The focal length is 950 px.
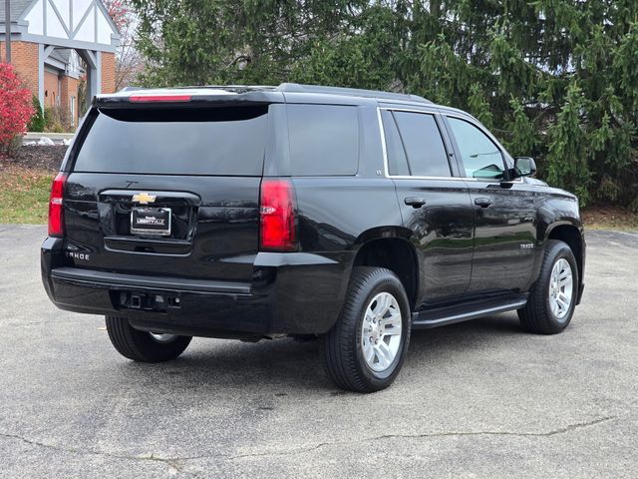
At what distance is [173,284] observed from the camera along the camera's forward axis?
214 inches

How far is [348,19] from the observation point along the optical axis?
22203 millimetres

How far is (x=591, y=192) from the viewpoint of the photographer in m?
20.4

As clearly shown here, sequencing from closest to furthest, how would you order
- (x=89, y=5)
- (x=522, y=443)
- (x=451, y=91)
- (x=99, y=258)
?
(x=522, y=443), (x=99, y=258), (x=451, y=91), (x=89, y=5)

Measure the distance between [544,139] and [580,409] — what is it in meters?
14.6

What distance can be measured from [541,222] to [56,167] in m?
18.0

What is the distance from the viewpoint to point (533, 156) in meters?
20.0

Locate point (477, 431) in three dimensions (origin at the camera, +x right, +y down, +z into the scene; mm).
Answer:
(849, 1031, 5090)

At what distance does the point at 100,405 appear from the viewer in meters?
5.59

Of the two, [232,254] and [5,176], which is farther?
[5,176]

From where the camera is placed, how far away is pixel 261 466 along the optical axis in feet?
14.7

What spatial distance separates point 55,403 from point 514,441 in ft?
8.78

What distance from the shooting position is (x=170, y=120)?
18.9 feet

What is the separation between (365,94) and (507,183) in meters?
1.71

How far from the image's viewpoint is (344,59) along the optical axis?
831 inches

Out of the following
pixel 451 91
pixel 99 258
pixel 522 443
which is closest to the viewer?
pixel 522 443

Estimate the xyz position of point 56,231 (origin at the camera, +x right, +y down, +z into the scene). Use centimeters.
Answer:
(-165, -5, 597)

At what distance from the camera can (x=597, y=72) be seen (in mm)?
18609

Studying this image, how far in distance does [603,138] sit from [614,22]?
2549 mm

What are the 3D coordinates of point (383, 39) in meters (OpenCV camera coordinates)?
(1.47, -4.57, 21.66)

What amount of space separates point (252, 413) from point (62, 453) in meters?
1.17

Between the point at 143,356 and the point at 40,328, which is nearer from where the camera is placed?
the point at 143,356

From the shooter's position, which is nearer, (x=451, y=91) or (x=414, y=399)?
(x=414, y=399)
